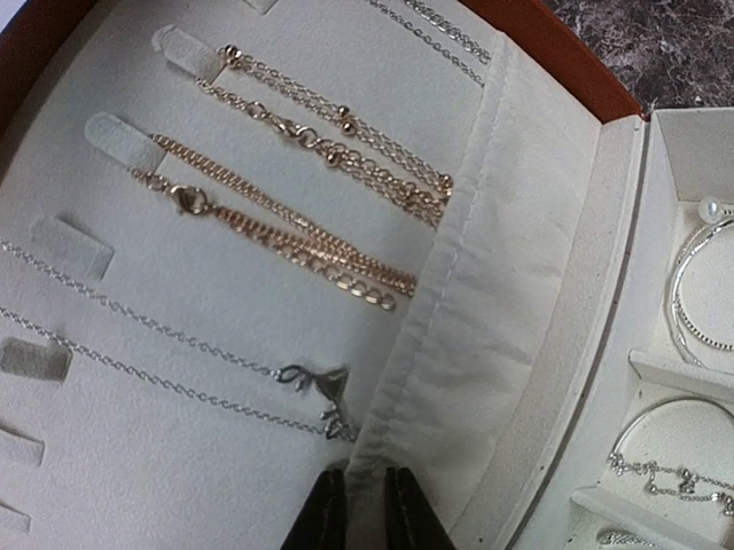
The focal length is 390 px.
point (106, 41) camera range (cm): 6.8
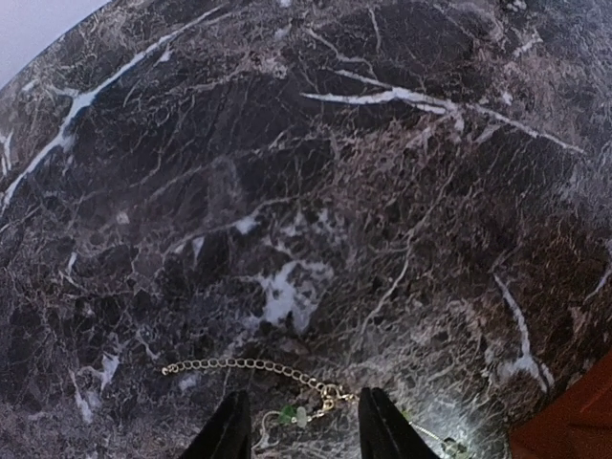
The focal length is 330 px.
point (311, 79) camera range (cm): 15.1
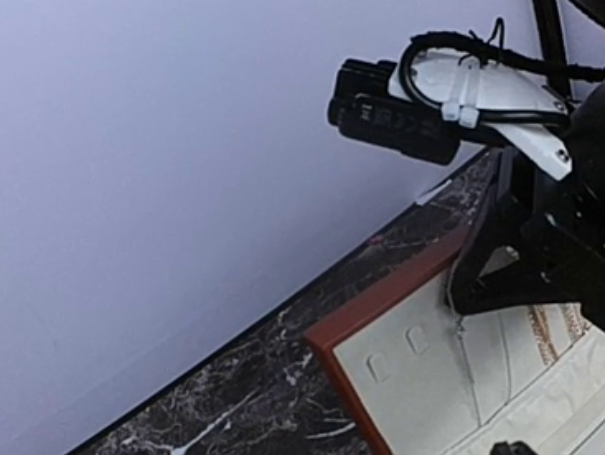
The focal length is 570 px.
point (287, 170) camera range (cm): 64.1
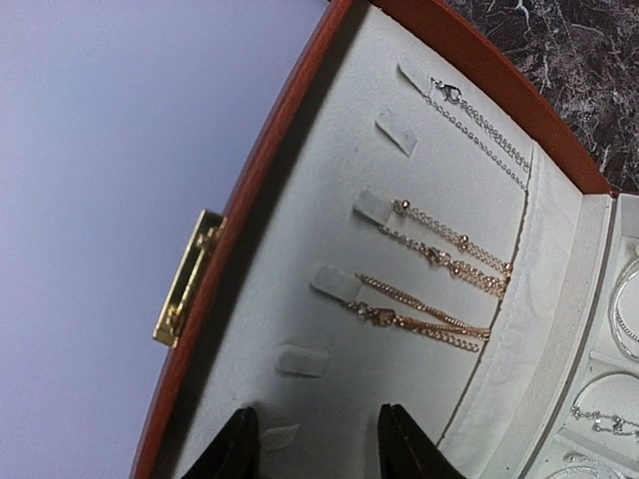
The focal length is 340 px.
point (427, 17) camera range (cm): 10.0
